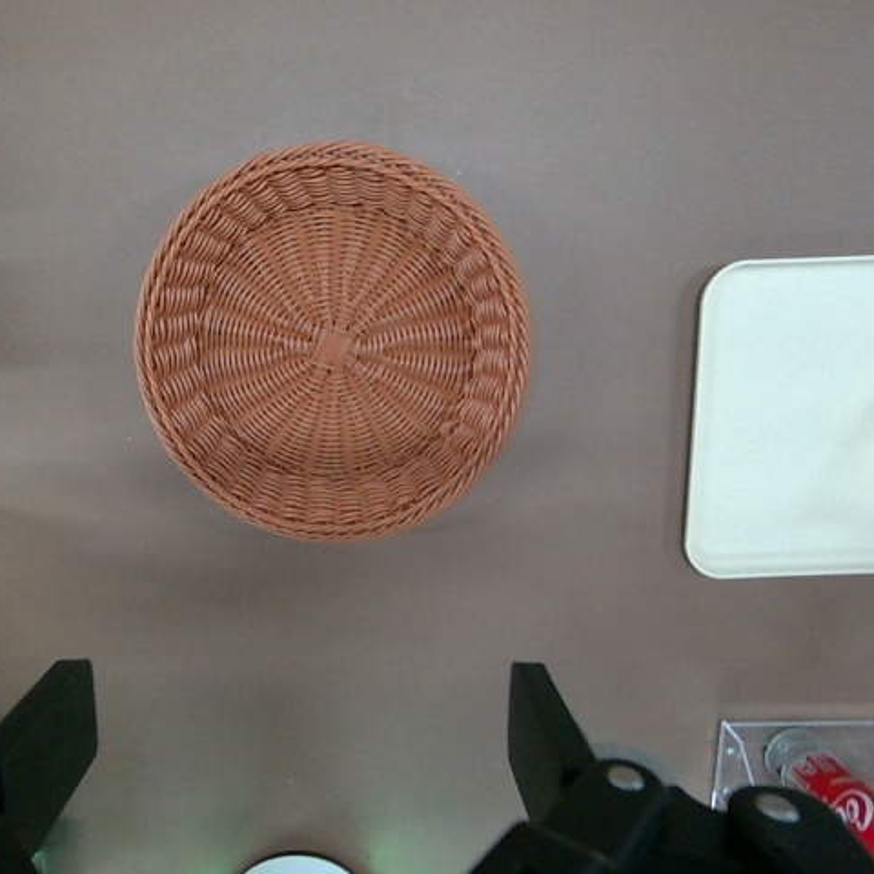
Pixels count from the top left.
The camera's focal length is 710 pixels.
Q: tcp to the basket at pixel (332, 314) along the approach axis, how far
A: approx. 412 mm
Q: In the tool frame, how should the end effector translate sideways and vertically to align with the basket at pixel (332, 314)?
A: left: 7 mm, up: 89 mm
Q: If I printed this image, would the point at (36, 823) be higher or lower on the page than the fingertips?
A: lower
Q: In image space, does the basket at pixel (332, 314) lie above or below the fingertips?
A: above
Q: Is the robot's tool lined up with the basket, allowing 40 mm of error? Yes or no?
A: no
